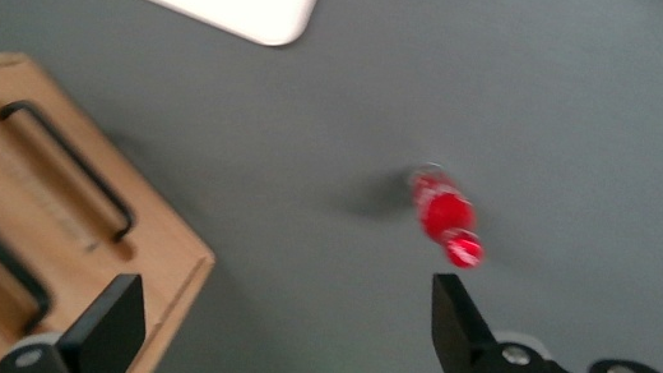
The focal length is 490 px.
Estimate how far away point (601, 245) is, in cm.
59.9
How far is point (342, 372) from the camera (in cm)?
65.0
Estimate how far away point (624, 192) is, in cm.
58.5
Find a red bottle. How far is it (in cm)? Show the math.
Pixel: (448, 217)
Edge pixels: (427, 235), (467, 201)
Size in pixels = sqrt((467 - 427)^2 + (235 - 201)^2) = 52 px
Physical size ≈ 5.3 cm
Distance = focal length * physical size / size in pixels = 490 * 5.3 / 52 = 49.9 cm
